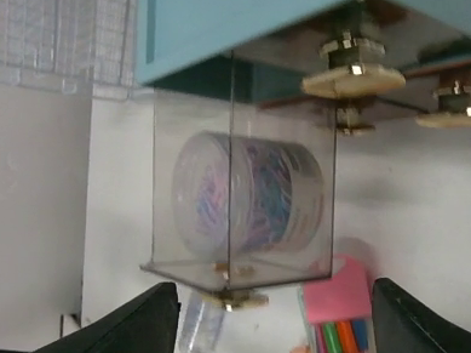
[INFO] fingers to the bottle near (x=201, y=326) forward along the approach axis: 154 millimetres.
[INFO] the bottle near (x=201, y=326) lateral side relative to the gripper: Left.
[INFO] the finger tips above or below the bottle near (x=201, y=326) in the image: Above.
